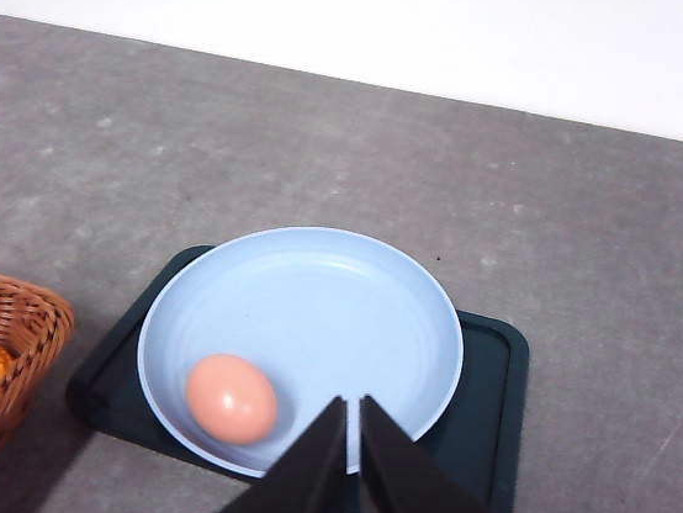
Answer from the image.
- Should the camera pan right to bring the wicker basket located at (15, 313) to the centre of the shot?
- no
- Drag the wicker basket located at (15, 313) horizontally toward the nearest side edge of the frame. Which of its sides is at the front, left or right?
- left
